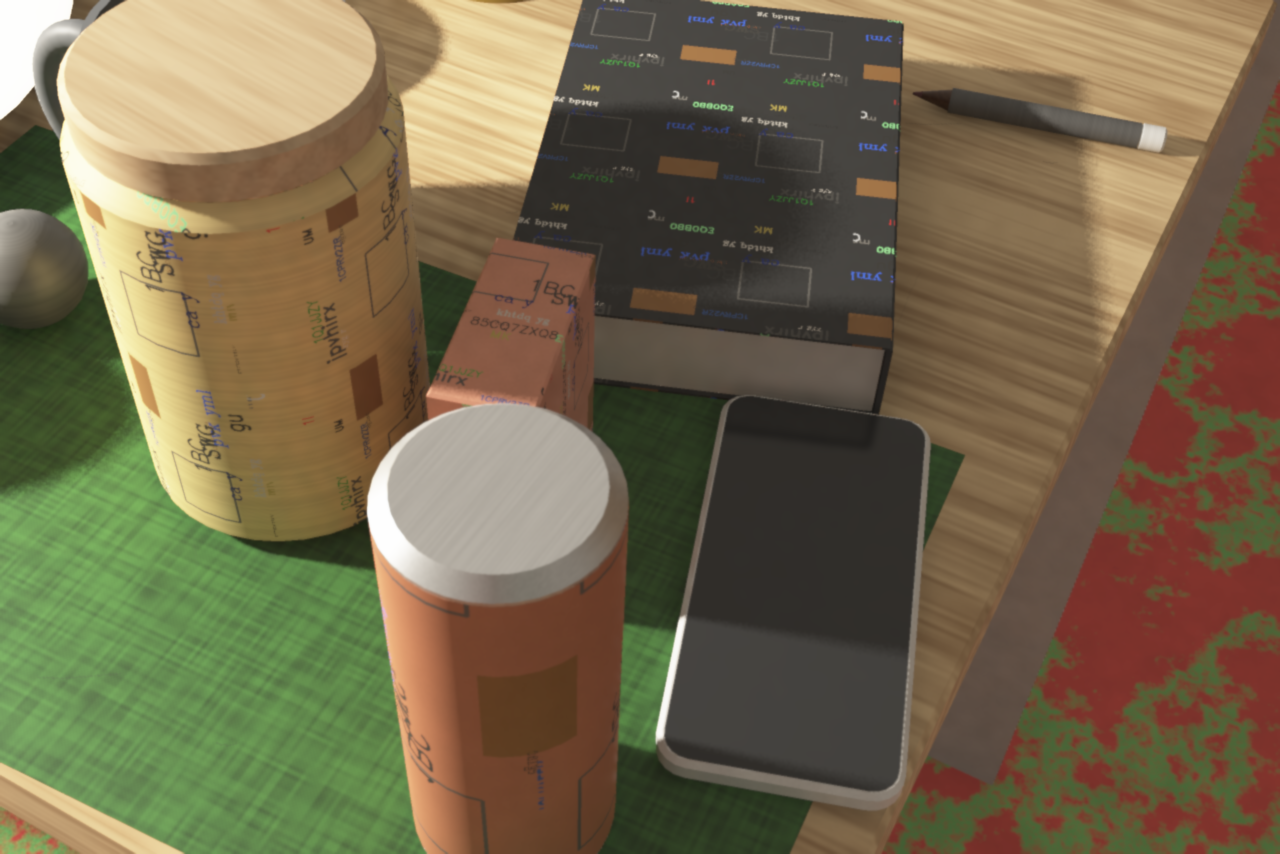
Q: Work out how far the phone at 801,606 is from the camera's viewpoint. Report lengths in millimetres.
A: 449
Q: Guess how far the ball at 39,269 is from the lens. Report lengths in millimetres.
A: 500
Q: From the jar at 252,250, how far is the ball at 39,269 in millimetres?
A: 158
Q: Depth to the book at 729,196, please. Report lengths in millimetres.
A: 536
Q: Tell me whether the jar at 252,250 is closer to the camera than the surface at 843,327.
A: yep
Q: Please report the distance between the lens and the surface at 885,107. Report lengths in millimetres.
A: 574
